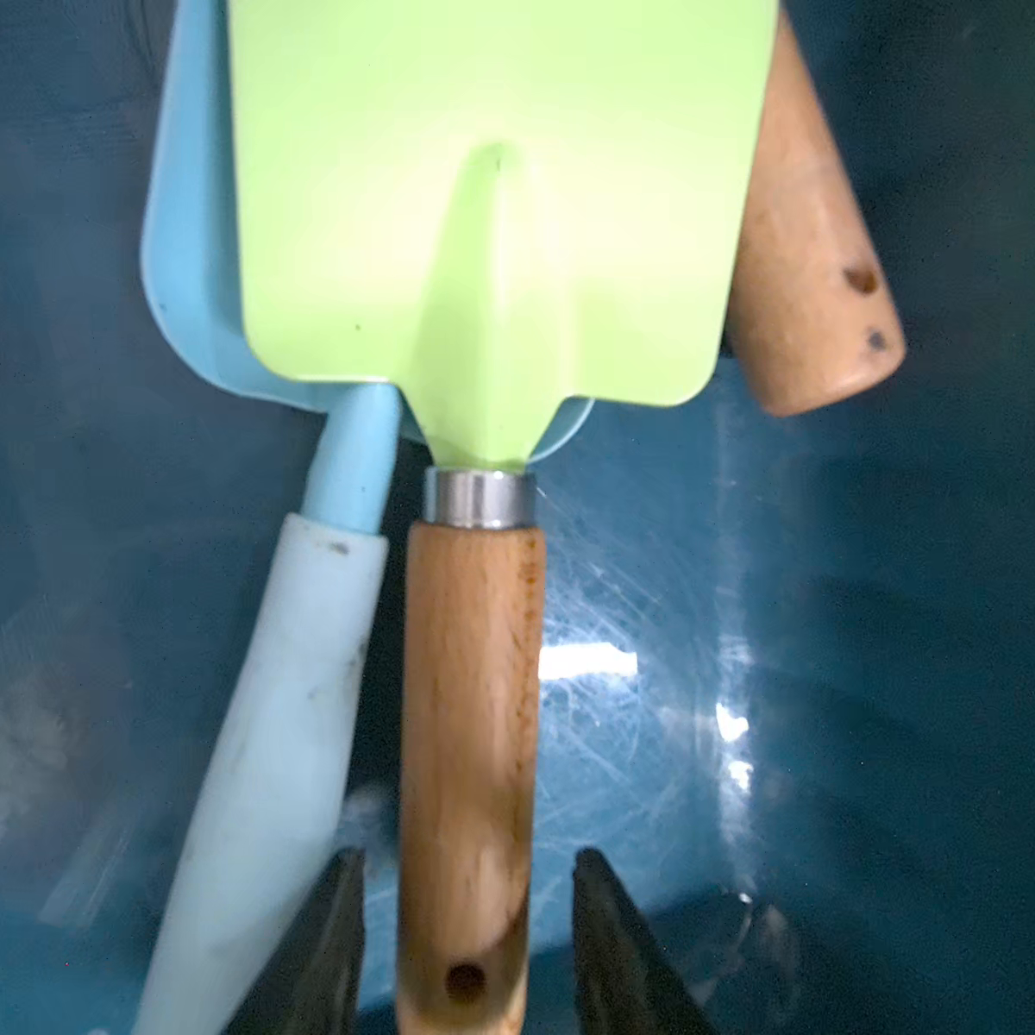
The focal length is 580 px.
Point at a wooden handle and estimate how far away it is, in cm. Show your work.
Position in the image: (472, 573)
Edges: (402, 778), (534, 783)
Size in pixels = sqrt((534 - 402)^2 + (783 - 778)^2) = 132 px
Real size ≈ 2.1 cm
Depth = focal length * real size / size in pixels = 580 * 2.1 / 132 = 9.2 cm
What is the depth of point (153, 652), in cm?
10.4
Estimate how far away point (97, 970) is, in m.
0.114
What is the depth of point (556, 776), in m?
0.124
